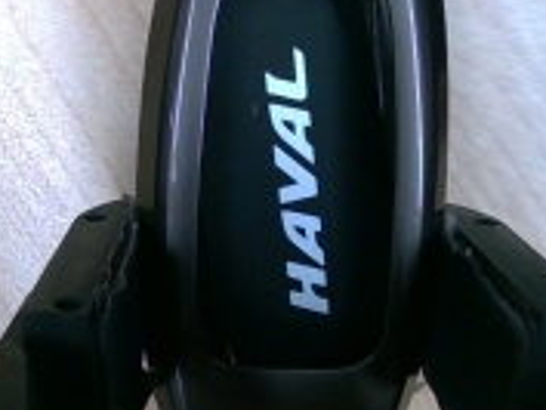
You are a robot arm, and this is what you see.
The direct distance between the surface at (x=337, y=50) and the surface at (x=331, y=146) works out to 0.011 meters.
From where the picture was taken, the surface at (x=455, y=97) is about 0.121 meters away.
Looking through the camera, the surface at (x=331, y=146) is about 0.080 meters away.
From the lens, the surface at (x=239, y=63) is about 0.077 meters away.
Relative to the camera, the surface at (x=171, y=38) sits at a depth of 0.076 meters.
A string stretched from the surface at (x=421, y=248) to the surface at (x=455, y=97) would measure 0.048 meters.
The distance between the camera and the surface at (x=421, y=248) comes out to 0.082 meters.
